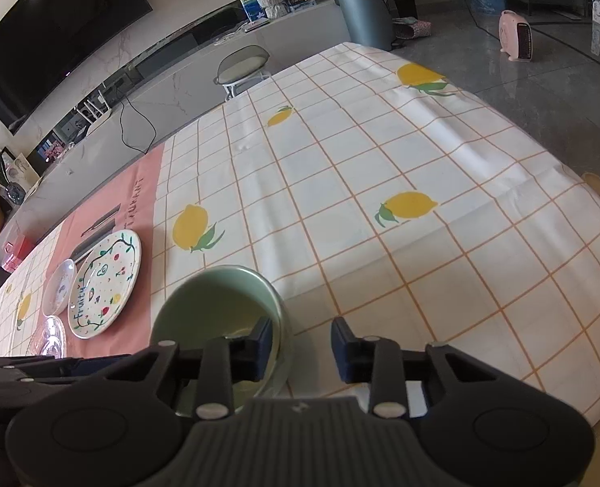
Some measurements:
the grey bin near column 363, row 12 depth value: 1131 millimetres
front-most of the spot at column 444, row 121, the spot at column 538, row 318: The spot at column 538, row 318
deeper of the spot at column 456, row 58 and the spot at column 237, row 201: The spot at column 456, row 58
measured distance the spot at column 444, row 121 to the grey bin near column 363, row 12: 1326 millimetres
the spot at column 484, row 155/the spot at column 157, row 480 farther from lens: The spot at column 484, row 155
